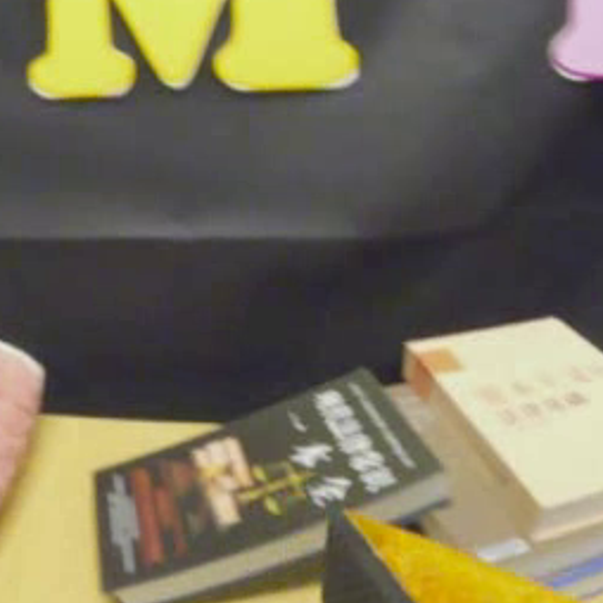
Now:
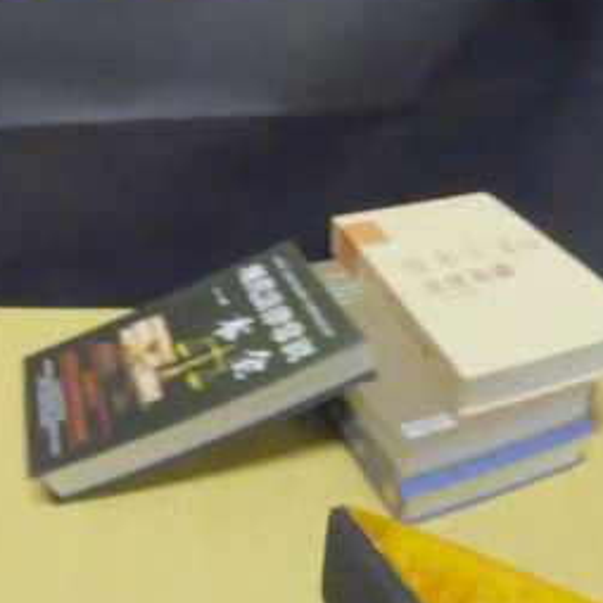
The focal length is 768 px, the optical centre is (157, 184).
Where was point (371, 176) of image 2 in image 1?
[444, 301]
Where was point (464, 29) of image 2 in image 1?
[539, 152]
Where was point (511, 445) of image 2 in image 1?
[577, 564]
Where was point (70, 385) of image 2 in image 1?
[142, 503]
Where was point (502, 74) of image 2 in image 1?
[575, 194]
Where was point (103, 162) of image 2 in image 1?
[177, 276]
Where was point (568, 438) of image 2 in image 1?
out of view
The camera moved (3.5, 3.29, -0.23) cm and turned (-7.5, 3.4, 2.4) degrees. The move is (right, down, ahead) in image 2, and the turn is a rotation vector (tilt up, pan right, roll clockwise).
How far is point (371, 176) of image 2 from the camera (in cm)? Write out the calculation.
Same point in image 1: (444, 301)
Lens distortion: too large to triangulate
Estimated depth ≈ 84.8 cm
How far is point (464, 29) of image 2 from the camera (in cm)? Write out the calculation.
Same point in image 1: (539, 152)
Lens distortion: too large to triangulate
Estimated depth ≈ 77.9 cm
